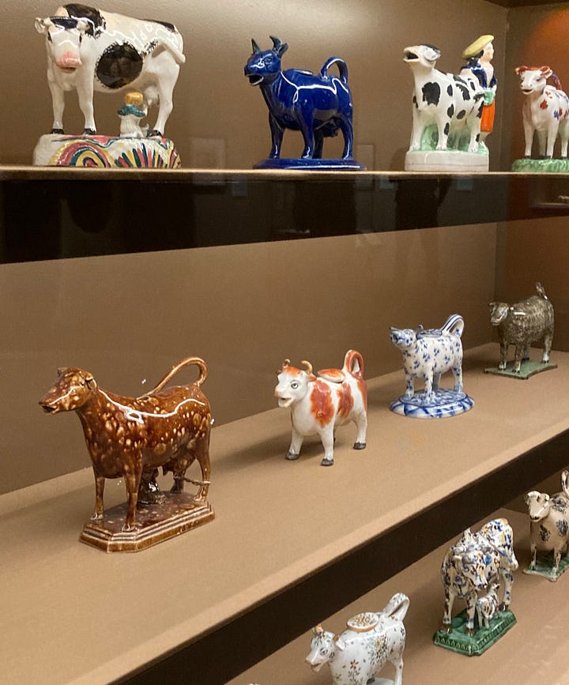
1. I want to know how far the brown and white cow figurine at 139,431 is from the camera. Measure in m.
1.1
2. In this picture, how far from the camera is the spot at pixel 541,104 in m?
1.5
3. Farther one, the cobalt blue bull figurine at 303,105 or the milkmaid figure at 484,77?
milkmaid figure
